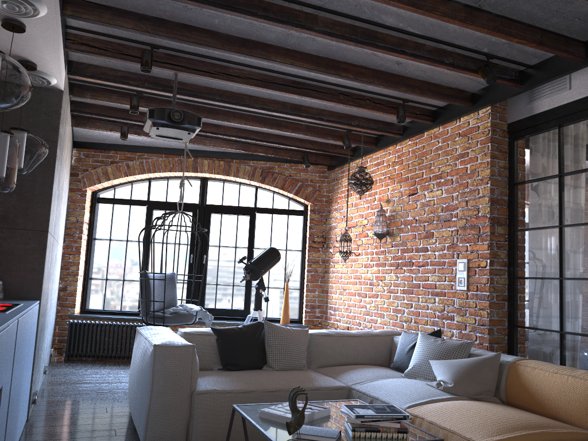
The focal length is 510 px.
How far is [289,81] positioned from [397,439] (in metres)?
2.94

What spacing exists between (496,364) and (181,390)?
6.62ft

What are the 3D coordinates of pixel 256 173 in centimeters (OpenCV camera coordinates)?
(-50, -66, 675)

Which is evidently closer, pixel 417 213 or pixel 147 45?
pixel 147 45

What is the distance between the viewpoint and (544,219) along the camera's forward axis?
380 cm

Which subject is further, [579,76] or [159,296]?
[159,296]

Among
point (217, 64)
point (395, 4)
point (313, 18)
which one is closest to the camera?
point (395, 4)

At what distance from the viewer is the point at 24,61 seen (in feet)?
10.9

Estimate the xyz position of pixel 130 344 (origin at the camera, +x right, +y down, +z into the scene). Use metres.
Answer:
(-1.99, 1.46, 6.18)

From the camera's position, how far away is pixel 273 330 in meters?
3.92

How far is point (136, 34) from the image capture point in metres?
3.56

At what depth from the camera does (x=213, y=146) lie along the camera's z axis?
6.04 meters

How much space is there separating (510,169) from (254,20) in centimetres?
240

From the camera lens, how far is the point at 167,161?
21.8 ft

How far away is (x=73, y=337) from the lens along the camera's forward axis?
20.0 ft

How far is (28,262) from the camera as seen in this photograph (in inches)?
144

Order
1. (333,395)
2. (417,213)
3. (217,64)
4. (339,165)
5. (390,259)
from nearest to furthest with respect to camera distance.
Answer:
(333,395), (217,64), (417,213), (390,259), (339,165)

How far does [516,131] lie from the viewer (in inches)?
163

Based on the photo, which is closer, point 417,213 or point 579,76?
point 579,76

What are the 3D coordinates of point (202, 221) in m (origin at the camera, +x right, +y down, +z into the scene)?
(-1.24, -0.03, 6.88)

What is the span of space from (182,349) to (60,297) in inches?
155

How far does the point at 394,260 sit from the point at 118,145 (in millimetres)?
3854

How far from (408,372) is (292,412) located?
188 cm
